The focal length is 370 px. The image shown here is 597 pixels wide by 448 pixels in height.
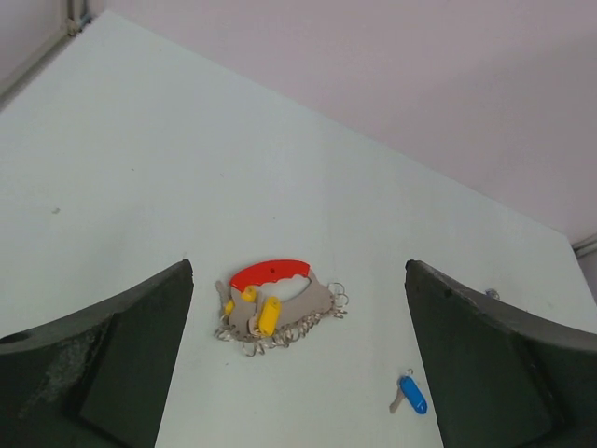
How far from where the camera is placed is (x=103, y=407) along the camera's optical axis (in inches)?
3.29

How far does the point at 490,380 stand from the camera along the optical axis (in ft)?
0.276

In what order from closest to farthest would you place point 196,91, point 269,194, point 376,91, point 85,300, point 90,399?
point 90,399, point 85,300, point 269,194, point 196,91, point 376,91

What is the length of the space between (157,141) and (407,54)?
1.342 ft

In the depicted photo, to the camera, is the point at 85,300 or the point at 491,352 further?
the point at 85,300

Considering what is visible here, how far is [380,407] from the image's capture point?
0.431 meters

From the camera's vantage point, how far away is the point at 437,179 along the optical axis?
756mm

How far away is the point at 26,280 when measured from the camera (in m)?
0.335

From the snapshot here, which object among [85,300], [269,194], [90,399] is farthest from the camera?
[269,194]

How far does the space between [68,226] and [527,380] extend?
0.421 metres

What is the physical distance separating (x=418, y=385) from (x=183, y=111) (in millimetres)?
502

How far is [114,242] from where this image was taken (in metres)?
0.390

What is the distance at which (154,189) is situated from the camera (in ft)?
1.459

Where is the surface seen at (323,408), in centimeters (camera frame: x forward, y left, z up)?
(40.0, -2.4, -20.0)

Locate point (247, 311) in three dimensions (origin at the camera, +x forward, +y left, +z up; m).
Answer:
(0.410, 0.061, -0.095)

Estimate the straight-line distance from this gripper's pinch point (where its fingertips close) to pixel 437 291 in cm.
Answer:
5.6

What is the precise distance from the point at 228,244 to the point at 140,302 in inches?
13.95

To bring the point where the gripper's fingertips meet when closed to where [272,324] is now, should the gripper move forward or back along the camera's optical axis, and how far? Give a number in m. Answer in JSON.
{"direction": "forward", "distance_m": 0.259}

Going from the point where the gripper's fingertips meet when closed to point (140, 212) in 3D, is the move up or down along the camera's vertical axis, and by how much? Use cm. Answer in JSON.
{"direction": "up", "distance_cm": 3.4}

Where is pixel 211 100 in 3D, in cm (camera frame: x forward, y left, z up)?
(57.4, 14.3, 19.9)

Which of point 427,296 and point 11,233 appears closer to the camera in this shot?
point 427,296

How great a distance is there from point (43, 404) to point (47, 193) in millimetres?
396

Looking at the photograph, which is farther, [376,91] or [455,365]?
[376,91]

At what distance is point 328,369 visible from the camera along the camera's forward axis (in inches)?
16.81

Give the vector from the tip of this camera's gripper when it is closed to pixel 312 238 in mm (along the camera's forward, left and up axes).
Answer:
(373, -18, 1)

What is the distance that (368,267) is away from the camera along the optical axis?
1.775 feet

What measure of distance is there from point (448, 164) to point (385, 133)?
0.509ft
